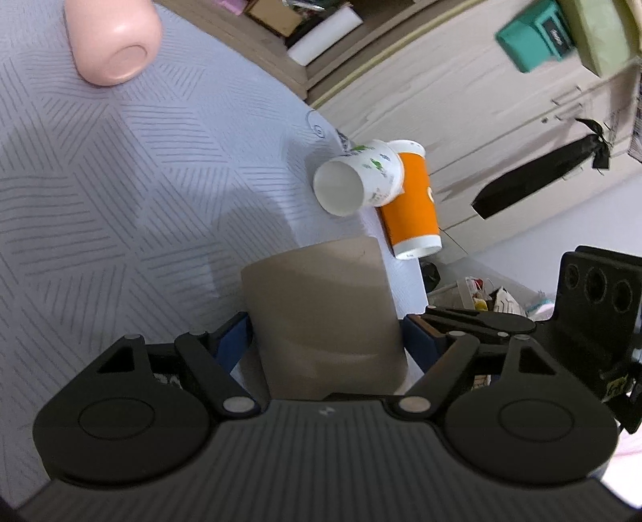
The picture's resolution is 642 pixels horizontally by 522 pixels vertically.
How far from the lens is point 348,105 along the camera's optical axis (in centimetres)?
58.8

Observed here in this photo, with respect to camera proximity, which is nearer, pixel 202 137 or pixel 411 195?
pixel 202 137

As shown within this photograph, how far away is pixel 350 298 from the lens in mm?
130

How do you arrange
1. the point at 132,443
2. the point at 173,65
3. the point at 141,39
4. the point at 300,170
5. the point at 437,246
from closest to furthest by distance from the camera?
the point at 132,443, the point at 141,39, the point at 173,65, the point at 300,170, the point at 437,246

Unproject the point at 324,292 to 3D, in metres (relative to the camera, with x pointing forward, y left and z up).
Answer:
(0.130, 0.000, -0.019)

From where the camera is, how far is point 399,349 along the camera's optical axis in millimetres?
144

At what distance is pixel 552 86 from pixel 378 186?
66.6cm

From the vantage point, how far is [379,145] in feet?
0.954

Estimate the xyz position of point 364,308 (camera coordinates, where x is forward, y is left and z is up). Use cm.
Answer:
(13.1, -1.7, -2.7)

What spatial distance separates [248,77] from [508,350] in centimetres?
31.1

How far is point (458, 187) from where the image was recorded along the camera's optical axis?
34.19 inches

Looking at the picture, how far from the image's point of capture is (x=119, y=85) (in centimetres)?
14.5

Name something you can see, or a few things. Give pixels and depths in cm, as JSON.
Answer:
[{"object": "orange cup", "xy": [413, 213], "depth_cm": 33.5}]

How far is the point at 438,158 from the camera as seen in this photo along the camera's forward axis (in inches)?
29.38

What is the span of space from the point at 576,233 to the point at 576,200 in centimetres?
15.5

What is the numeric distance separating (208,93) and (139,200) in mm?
126

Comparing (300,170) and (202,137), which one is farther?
(300,170)

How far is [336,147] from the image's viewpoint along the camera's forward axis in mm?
353
